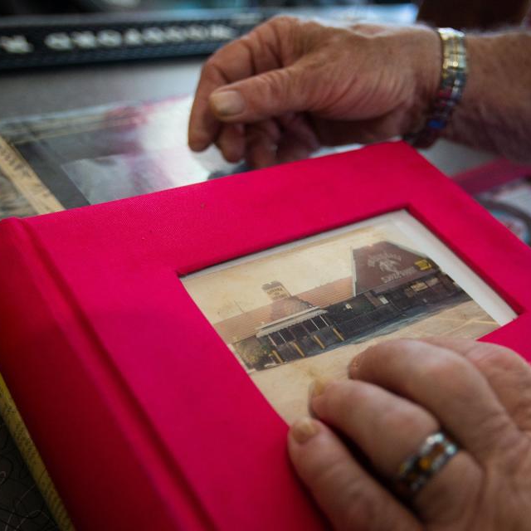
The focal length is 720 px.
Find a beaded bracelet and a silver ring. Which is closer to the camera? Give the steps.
Beaded bracelet: pixel (445, 88), depth ≈ 40.1 cm
Silver ring: pixel (425, 463), depth ≈ 21.2 cm
Depths: 21.2 < 40.1
Closer to the camera: silver ring
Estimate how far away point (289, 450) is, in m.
0.225
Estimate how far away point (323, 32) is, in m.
0.370
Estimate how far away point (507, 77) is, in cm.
41.2
